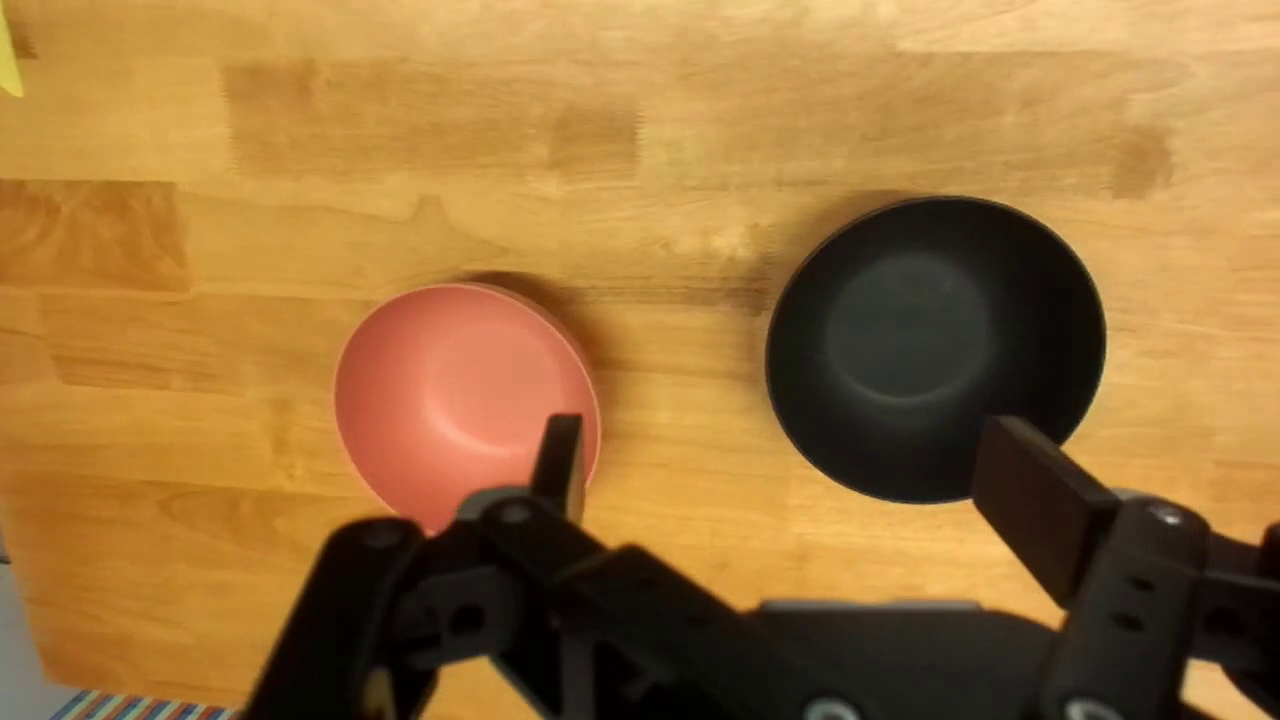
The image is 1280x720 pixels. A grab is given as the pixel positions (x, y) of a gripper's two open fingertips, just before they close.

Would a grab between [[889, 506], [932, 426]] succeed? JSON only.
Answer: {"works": true}

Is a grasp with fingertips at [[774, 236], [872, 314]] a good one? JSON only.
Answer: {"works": true}

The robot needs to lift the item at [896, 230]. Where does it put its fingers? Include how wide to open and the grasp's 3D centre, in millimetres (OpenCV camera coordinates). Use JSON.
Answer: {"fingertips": [[956, 321], [1111, 323]], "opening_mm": 81, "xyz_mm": [219, -23, 413]}

